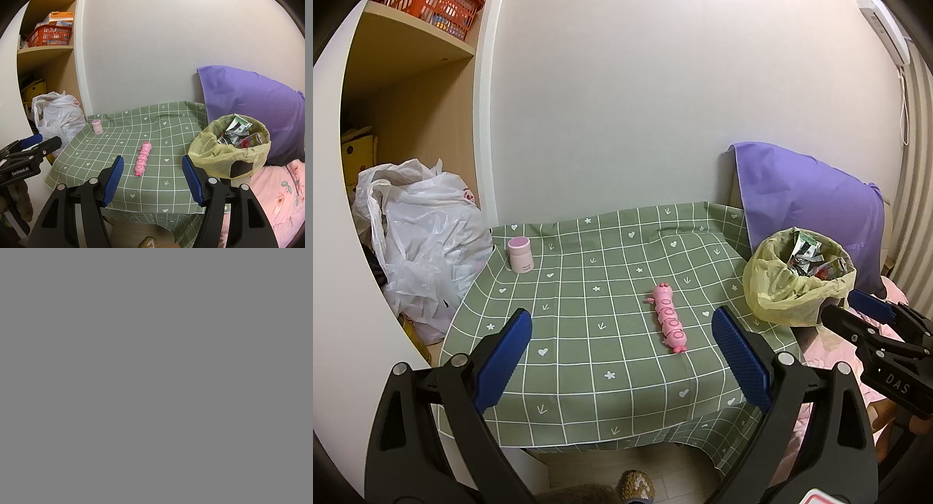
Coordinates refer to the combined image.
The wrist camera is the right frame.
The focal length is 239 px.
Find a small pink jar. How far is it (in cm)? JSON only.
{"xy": [521, 255], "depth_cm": 46.4}
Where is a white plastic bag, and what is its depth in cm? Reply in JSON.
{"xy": [426, 248], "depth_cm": 25.2}
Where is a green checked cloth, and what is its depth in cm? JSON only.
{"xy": [584, 372], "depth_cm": 29.6}
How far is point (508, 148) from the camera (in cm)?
44.8
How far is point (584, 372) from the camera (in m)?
0.296
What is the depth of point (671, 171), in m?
0.543
